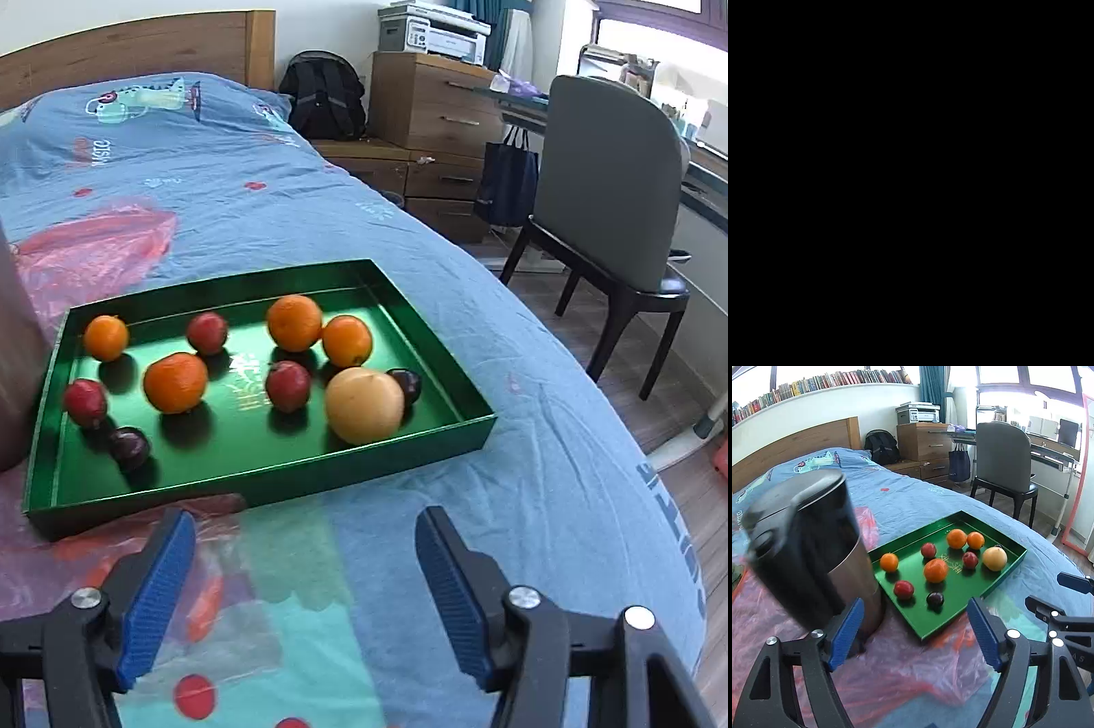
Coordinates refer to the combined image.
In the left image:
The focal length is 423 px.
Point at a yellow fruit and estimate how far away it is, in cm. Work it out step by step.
Location: (363, 404)
Endpoints: (324, 410), (404, 401)
Size in the image = √((404 − 324)² + (410 − 401)²) = 81 px
Physical size ≈ 5.1 cm
Depth = focal length × physical size / size in the image = 423 × 5.1 / 81 = 26.6 cm
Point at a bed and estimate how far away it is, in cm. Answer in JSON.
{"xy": [556, 492], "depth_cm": 23.3}
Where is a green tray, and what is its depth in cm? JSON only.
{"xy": [151, 497], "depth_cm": 21.2}
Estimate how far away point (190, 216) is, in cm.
55.8
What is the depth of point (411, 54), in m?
1.15
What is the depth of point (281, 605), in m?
0.20
